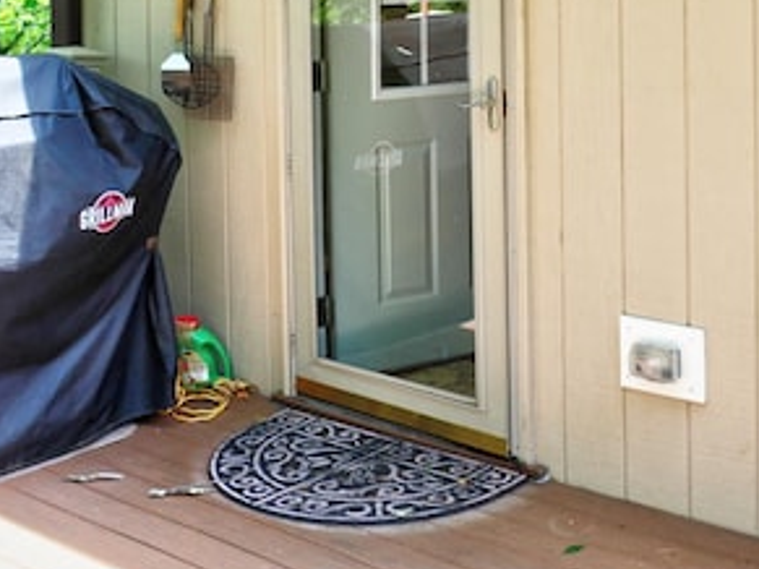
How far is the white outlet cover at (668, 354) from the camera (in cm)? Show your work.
Endpoints: (621, 316), (705, 402)
Real size ~ 31.3 cm
Size in pixels = sqrt((705 - 621)**2 + (402 - 316)**2) = 120 px
Focal length ~ 1450 px
Depth = focal length * real size / size in pixels = 1450 * 31.3 / 120 = 378.2 cm
